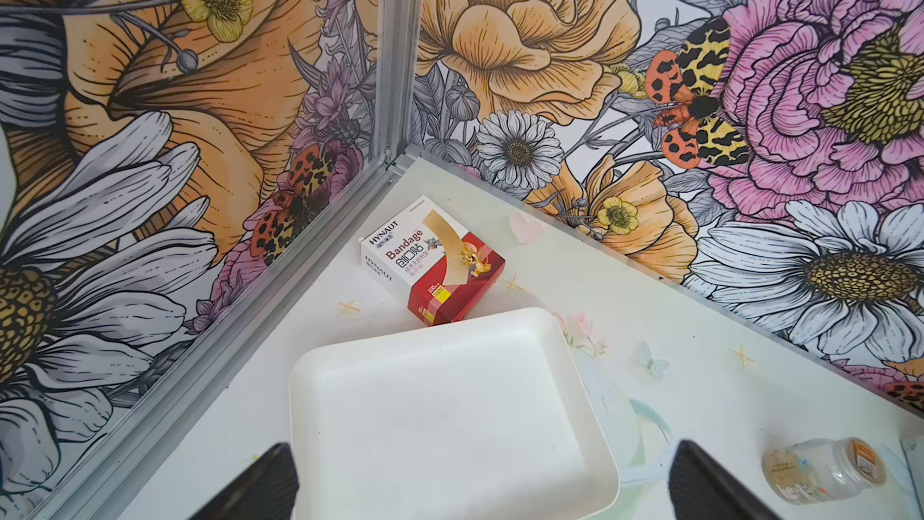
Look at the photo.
(1) Relative to my fingertips, how far to the side is the red-and-white bandage box @ [426, 256]? Round it. Say it as you would aloud.
Solution: left by three inches
(2) hmm, the white tray @ [452, 450]... left of my hand or right?
Solution: left
(3) How far ahead, along the approach direction, is the white tray @ [452, 450] from the gripper fingers? Round it. Say it as you would aloud.
Solution: seven inches
(4) How far to go forward till I'm level with the red-and-white bandage box @ [426, 256]? Round it. Say it as you would aloud.
Solution: twelve inches
